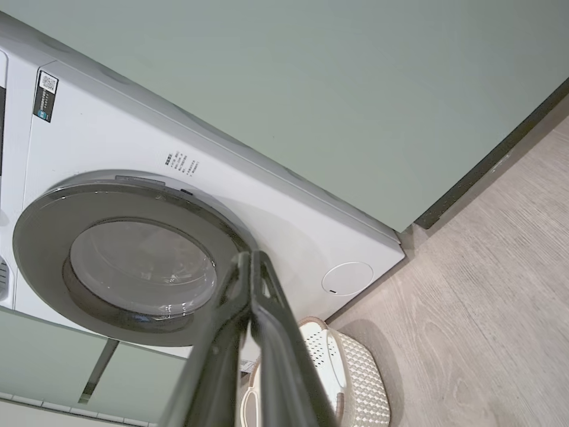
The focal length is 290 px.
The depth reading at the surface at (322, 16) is 35.3 cm.
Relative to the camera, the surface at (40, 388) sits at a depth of 82.0 cm.
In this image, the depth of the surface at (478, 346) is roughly 47.2 cm.
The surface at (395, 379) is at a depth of 55.4 cm.
